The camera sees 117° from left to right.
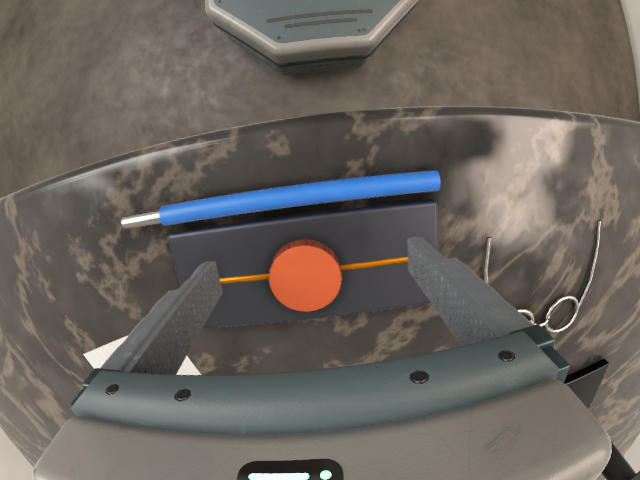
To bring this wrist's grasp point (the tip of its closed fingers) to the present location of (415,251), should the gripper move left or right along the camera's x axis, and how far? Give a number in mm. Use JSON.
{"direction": "right", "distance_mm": 63}

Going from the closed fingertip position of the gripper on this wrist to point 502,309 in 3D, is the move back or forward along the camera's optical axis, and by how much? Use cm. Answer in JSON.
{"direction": "back", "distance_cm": 10.4}

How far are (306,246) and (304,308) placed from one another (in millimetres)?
50

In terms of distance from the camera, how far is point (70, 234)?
24.5 cm

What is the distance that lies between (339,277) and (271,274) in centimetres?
5.0

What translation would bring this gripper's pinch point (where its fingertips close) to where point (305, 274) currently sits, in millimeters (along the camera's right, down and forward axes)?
(-5, 8, 22)

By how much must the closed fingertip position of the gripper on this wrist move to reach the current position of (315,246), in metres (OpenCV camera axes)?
(0.002, -0.013, 0.017)

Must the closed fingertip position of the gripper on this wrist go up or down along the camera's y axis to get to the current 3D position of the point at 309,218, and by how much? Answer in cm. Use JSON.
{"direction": "up", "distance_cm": 3.4}

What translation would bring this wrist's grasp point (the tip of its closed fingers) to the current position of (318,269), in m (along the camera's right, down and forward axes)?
(0.004, 0.004, 0.021)

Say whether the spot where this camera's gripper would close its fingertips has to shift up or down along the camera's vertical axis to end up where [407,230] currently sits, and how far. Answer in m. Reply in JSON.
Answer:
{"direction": "up", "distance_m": 0.025}

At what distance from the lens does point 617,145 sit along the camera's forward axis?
0.225 meters

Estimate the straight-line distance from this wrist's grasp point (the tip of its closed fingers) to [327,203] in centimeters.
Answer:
5.9

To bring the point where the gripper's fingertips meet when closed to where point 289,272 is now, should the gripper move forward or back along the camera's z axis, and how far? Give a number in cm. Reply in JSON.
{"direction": "forward", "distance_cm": 2.1}

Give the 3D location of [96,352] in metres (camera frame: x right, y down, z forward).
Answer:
(-0.260, 0.131, 0.285)

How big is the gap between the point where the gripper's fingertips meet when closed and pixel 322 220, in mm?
42

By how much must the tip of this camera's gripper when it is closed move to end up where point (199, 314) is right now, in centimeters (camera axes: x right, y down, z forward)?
(-6.3, 2.4, -4.2)

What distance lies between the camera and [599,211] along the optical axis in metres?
0.247

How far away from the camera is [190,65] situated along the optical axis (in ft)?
2.780

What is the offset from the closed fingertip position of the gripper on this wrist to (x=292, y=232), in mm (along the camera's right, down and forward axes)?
(-16, -23, 29)

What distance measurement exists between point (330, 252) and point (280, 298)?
0.052 m
